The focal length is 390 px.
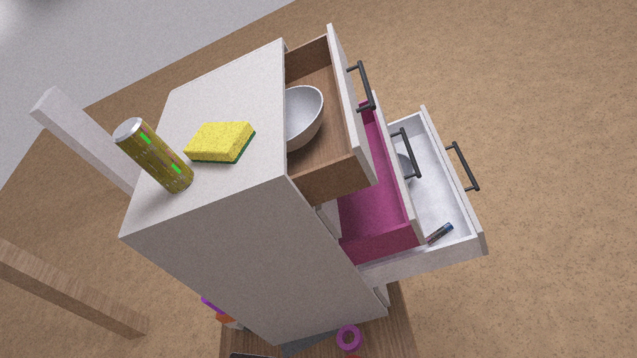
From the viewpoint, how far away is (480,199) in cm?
194.2

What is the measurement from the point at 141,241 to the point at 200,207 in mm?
138

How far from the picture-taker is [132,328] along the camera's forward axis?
2.225m

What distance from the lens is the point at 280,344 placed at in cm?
98.4

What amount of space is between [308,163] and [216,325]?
5.662 feet

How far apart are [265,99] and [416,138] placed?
1.679ft

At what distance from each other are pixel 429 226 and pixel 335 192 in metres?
0.354

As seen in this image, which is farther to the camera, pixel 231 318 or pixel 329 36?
pixel 231 318

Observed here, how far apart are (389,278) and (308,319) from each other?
0.221 metres

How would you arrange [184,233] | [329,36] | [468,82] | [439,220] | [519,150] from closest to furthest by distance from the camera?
1. [184,233]
2. [329,36]
3. [439,220]
4. [519,150]
5. [468,82]

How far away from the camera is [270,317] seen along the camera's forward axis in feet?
2.879

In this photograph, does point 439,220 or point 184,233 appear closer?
point 184,233

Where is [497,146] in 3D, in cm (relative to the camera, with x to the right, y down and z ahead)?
(96.9, -17.5, 210.6)

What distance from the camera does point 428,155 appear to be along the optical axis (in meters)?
1.025

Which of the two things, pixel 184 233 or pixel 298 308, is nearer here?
pixel 184 233

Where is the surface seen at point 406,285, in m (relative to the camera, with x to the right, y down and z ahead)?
(0.410, 0.500, 1.817)

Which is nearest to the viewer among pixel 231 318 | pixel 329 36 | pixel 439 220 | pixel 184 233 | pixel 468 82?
pixel 184 233

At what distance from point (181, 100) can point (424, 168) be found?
24.33 inches

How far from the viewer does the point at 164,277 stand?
2.559 meters

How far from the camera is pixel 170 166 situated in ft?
2.022

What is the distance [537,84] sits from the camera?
7.445 ft

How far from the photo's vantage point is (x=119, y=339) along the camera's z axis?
7.779 ft

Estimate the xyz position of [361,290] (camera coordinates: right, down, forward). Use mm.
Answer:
(91, 237, 824)
